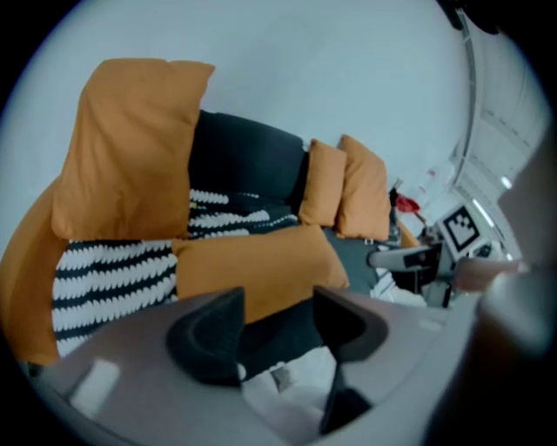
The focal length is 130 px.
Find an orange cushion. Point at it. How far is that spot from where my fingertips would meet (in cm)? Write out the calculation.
Where the fingertips would meet: at (289, 284), depth ~ 11.0 cm
Orange cushion: at (277, 266), depth ~ 22.7 cm
Forward = object depth - fingertip depth = 22.7 - 11.0 = 11.7 cm
Right of the fingertips ~ -1.3 cm
Down from the fingertips ~ 2.3 cm
Total distance = sqrt(forward**2 + right**2 + down**2) = sqrt(11.7**2 + (-1.3)**2 + 2.3**2) = 12.0 cm
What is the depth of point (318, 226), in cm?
37.0
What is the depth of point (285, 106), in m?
0.398
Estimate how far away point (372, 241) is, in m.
0.614
